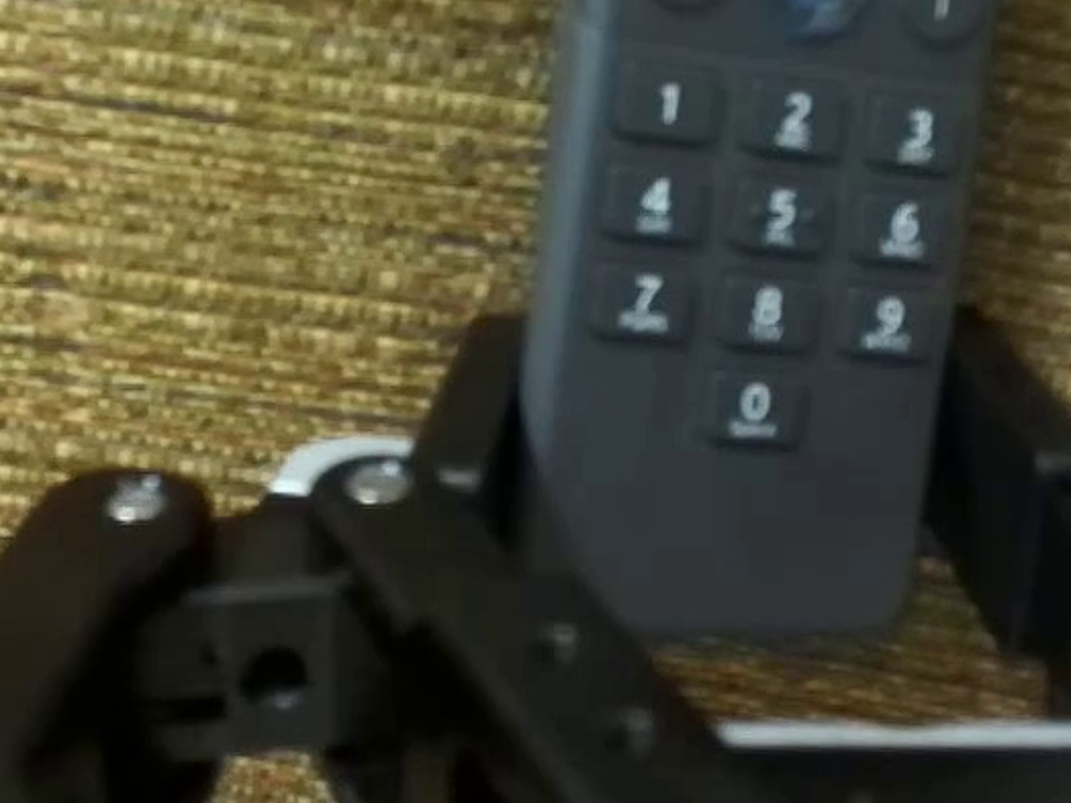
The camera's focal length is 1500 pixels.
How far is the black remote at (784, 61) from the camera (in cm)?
14.5
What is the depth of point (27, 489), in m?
0.17
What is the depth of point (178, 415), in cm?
17.0
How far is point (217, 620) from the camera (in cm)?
11.4
